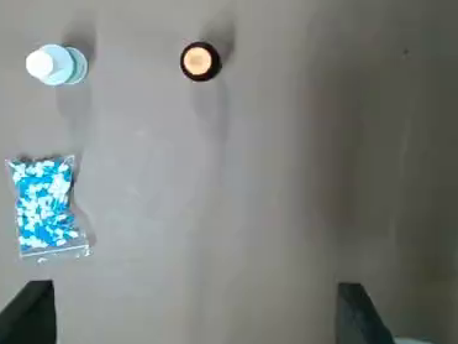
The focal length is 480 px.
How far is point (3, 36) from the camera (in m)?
0.606
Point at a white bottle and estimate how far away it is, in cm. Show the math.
Pixel: (53, 64)
Edges: (56, 45), (56, 84)
Span in pixels = 84 - 45 = 39 px
True span: about 4.4 cm
Depth = focal length * true span / span in pixels = 480 * 4.4 / 39 = 54.2 cm
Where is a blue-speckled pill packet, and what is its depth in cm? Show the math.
Pixel: (47, 229)
Edges: (42, 160), (55, 257)
Span in pixels = sqrt((55 - 42)^2 + (257 - 160)^2) = 98 px
True span: about 13.1 cm
Depth = focal length * true span / span in pixels = 480 * 13.1 / 98 = 64.2 cm
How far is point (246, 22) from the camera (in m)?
0.596
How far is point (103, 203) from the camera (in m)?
0.628
